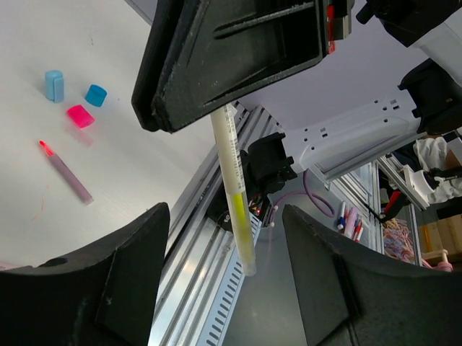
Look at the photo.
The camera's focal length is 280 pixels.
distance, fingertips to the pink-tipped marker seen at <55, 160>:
326 millimetres
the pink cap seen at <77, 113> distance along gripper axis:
257 millimetres
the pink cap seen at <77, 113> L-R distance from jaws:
left: 230 millimetres
